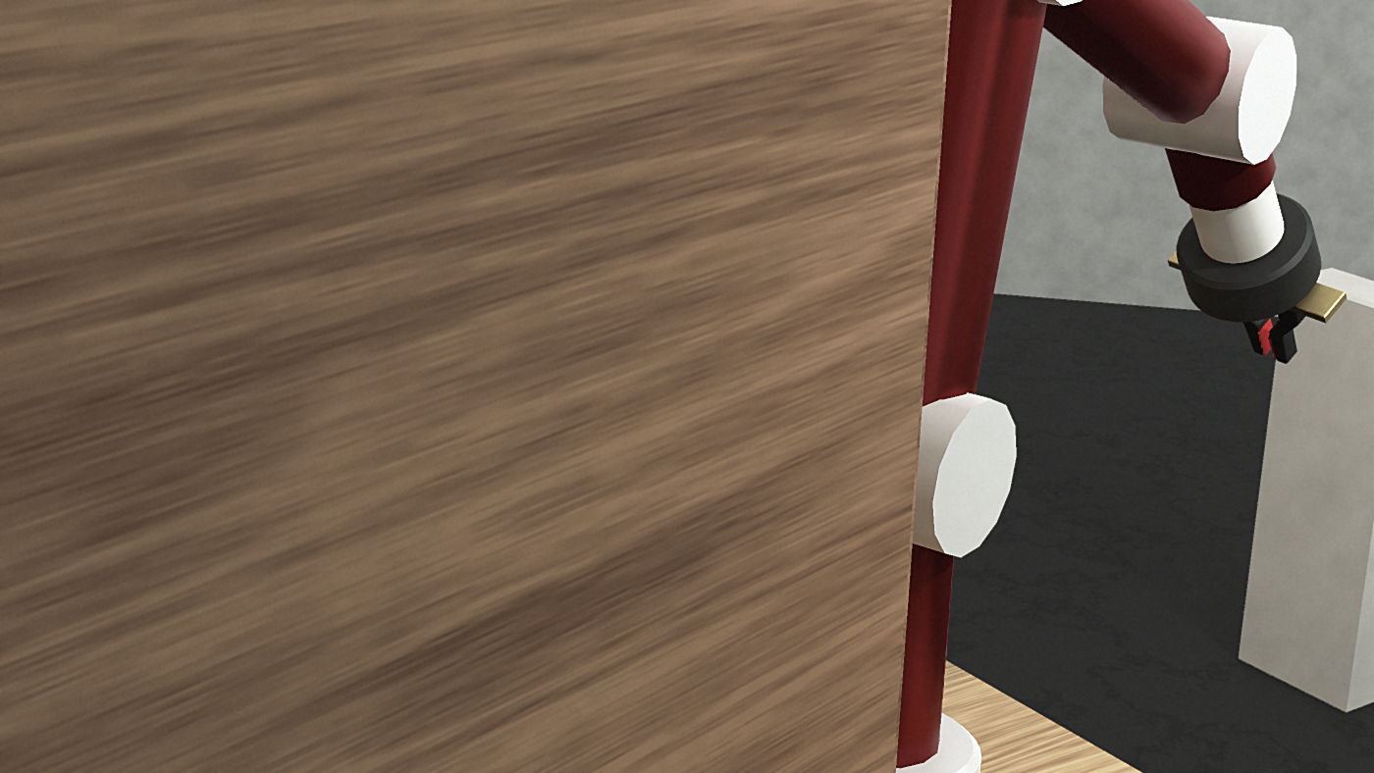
Is it more than 430 mm from the camera to the surface at [622, 371]?
Options: Yes | No
Yes
Of the surface at [144, 633] and the surface at [739, 25], which has the smaller depth?
Options: the surface at [739, 25] | the surface at [144, 633]
the surface at [144, 633]
Is the distance from the camera to the surface at [707, 639] smaller than the distance from the camera to the surface at [963, 643]?
Options: No | Yes
Yes
Along the viewing direction, how far away is the surface at [1020, 624]?
Options: 5521 mm | 2851 mm
2851 mm
Find the distance between the surface at [658, 429] and the camera.
Options: 770 mm | 1684 mm | 352 mm | 161 mm
770 mm
